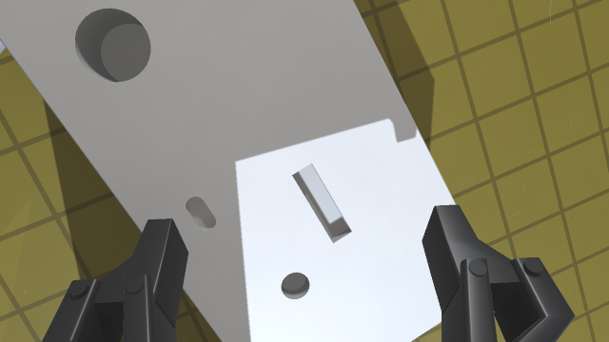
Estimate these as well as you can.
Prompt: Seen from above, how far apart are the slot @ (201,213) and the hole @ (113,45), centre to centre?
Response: about 0.066 m

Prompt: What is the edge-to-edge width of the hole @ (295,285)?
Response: about 0.012 m

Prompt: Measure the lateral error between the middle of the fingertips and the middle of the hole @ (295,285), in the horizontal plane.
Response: about 0.031 m

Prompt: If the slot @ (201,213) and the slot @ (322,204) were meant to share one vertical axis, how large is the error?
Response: about 0.046 m

